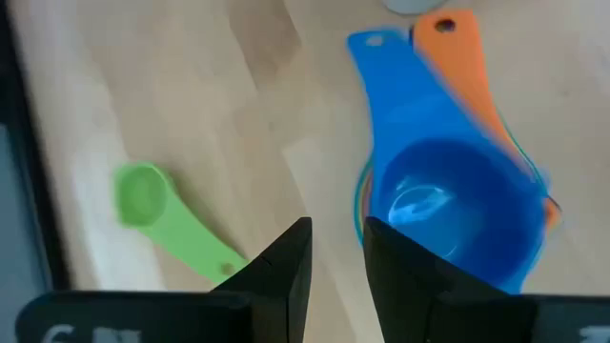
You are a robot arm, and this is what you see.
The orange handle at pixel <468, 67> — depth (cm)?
14.2
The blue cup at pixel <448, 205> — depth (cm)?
14.8
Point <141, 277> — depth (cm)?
26.6
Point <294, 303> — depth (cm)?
6.5
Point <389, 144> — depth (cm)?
14.3
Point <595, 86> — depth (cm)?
17.2
